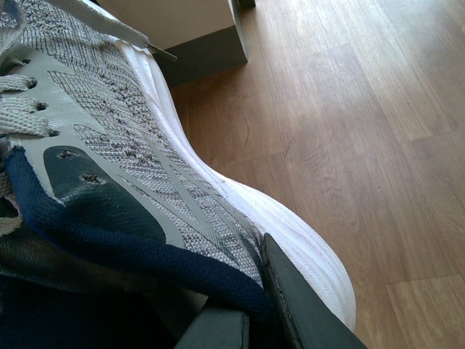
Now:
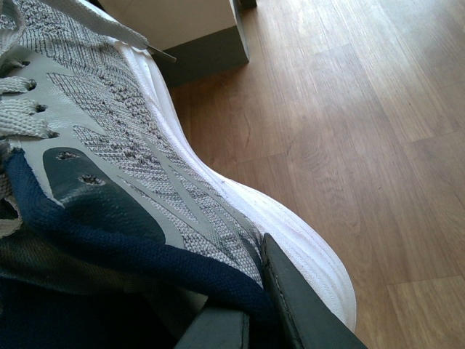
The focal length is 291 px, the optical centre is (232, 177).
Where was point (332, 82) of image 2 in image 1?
[331, 82]
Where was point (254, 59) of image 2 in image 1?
[253, 59]
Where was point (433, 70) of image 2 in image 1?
[431, 69]
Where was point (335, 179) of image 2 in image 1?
[334, 178]
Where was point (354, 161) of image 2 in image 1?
[353, 160]
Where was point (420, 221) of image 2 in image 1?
[419, 220]
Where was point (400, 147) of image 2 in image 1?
[399, 147]
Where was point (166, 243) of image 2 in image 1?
on the gripper
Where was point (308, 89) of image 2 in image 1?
[307, 89]
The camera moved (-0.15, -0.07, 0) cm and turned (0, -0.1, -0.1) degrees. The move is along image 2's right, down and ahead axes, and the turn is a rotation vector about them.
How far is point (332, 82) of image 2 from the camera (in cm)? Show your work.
Match in image 1: (331, 82)
Lens distortion: small
Without the rotation = (331, 82) rotated by (0, 0.1, 0.1) degrees = (332, 82)
Shift in x = 332 - 332 = 0 px, too small to triangulate
Depth ≈ 64.9 cm
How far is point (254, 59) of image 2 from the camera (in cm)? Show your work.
Match in image 1: (253, 59)
Lens distortion: small
Without the rotation = (253, 59) rotated by (0, 0.1, 0.1) degrees = (254, 59)
Shift in x = 254 - 254 = 0 px, too small to triangulate
Depth ≈ 75.3 cm
